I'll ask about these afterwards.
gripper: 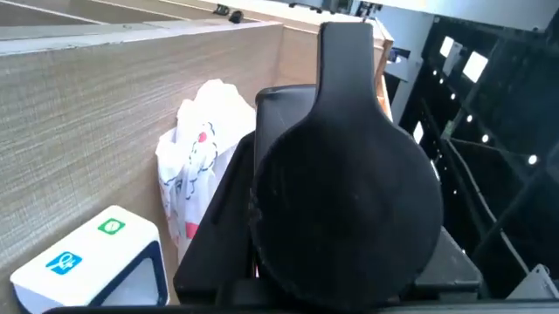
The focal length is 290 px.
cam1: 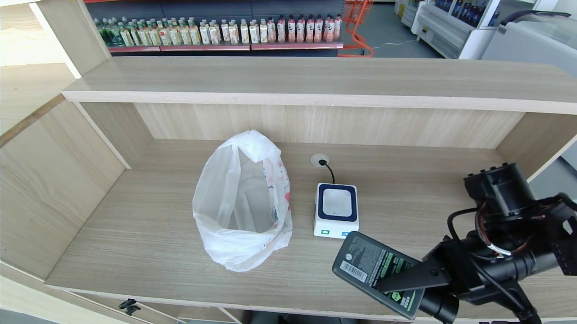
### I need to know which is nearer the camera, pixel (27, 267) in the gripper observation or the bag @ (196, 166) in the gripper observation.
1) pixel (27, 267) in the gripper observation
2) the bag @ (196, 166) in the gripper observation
1)

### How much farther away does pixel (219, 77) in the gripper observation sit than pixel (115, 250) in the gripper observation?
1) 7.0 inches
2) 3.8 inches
1)

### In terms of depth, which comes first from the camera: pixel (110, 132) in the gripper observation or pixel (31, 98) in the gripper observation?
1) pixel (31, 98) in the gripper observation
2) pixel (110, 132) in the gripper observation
1)

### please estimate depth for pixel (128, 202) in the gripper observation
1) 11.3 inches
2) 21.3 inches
1)

